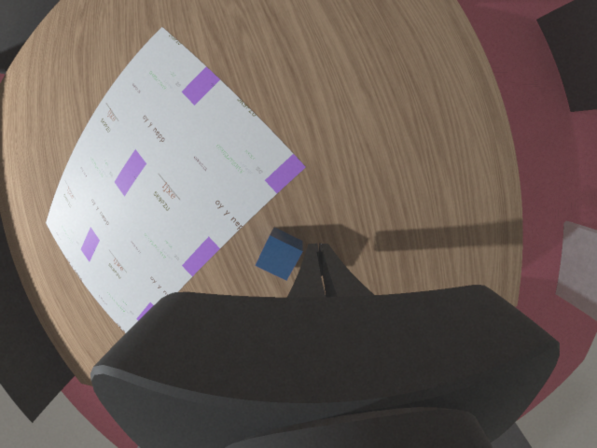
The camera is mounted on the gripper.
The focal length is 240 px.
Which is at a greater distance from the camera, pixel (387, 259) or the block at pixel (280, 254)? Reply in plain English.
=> Pixel (387, 259) is further.
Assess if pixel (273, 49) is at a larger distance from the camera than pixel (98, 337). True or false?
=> False
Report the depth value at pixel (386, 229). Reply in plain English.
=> I'd estimate 19.1 cm.
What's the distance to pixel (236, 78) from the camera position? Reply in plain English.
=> 16.6 cm or so.
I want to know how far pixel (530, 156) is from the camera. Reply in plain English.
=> I'd estimate 93.1 cm.
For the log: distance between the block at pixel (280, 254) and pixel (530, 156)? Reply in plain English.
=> Around 169.7 cm, point to point.
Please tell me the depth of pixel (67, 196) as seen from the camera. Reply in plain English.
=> Roughly 19.0 cm from the viewpoint.
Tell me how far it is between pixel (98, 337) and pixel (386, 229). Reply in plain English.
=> approx 40.7 cm
